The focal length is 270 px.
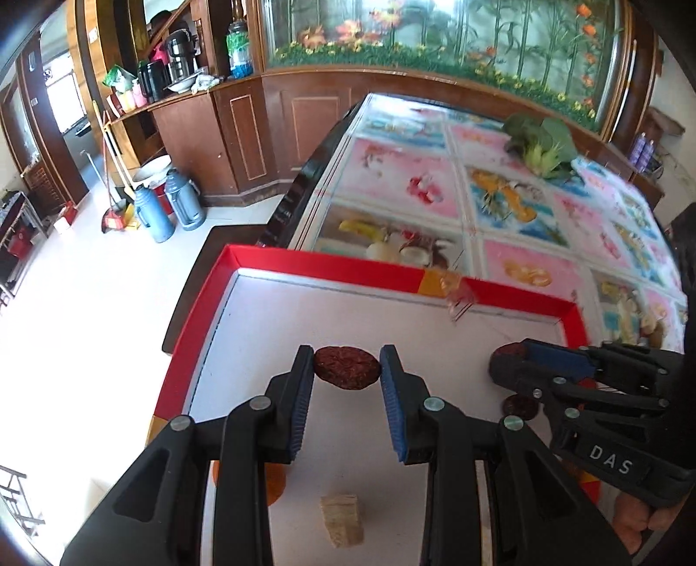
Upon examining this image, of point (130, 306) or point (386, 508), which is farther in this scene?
point (130, 306)

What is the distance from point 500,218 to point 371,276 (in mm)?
177

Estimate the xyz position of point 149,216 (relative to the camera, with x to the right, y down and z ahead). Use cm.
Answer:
(-104.0, -37.6, 110.9)

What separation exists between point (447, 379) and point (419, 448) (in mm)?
90

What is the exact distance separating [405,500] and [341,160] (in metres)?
0.304

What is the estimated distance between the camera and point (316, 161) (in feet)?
0.944

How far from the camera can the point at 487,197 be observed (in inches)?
10.21

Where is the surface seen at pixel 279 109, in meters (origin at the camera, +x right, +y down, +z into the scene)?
(-0.313, -0.843, 1.048)

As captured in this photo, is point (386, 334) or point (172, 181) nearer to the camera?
point (386, 334)

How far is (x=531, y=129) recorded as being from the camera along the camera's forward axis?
0.862ft

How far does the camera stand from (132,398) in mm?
786

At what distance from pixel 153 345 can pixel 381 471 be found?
46.94 inches

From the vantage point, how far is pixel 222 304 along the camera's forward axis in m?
0.157

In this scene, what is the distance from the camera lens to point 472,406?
13.2 centimetres

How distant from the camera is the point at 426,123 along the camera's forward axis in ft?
1.238

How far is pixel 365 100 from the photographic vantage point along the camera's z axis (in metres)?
0.417

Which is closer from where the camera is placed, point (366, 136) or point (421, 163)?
point (421, 163)

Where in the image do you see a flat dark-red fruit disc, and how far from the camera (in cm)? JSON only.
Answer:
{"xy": [347, 368], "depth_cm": 10.9}
